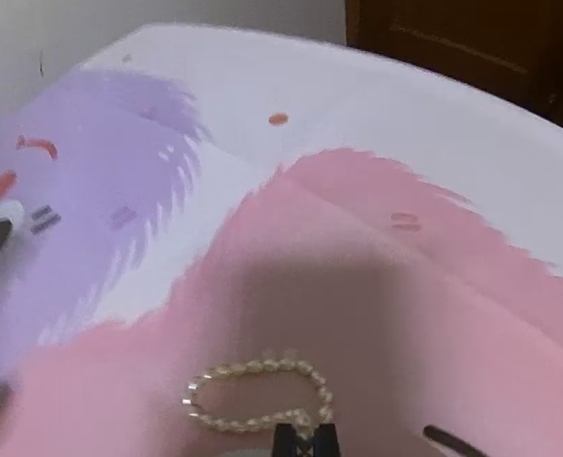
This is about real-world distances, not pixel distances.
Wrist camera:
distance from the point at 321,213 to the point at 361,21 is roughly 159.0cm
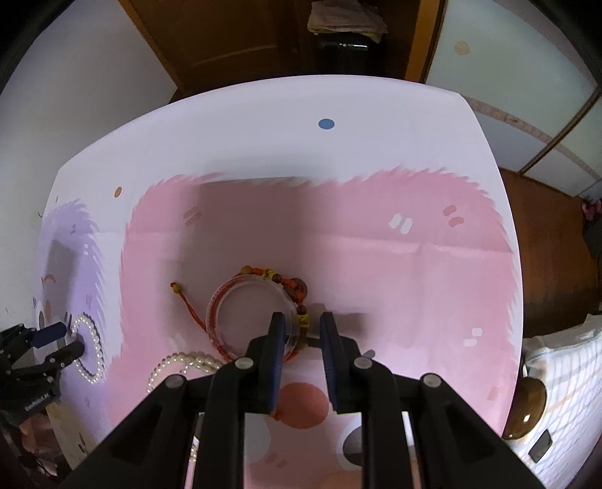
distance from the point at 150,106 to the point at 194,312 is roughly 145.3cm
